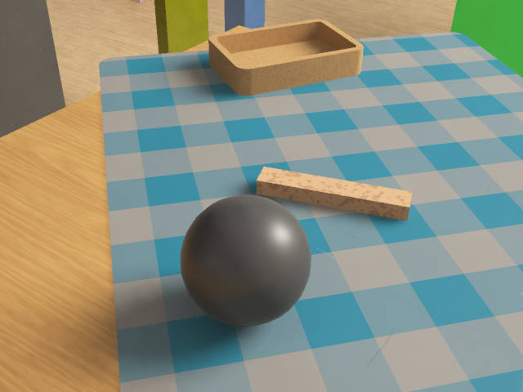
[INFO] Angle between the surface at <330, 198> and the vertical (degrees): 1°
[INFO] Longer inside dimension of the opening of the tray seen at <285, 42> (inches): 3.8 inches
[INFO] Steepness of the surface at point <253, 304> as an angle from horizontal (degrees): 89°
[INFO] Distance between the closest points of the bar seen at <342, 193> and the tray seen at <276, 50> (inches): 4.3 inches
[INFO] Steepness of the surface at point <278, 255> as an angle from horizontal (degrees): 50°
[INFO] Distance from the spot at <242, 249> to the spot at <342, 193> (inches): 4.6 inches
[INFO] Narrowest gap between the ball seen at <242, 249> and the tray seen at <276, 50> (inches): 7.3 inches
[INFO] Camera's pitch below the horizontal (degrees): 36°
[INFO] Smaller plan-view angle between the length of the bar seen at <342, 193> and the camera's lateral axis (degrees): 16°
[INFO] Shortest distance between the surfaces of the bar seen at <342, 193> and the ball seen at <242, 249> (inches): 2.4 inches
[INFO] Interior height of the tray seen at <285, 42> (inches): 0.6 inches
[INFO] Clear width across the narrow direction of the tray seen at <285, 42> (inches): 2.4 inches
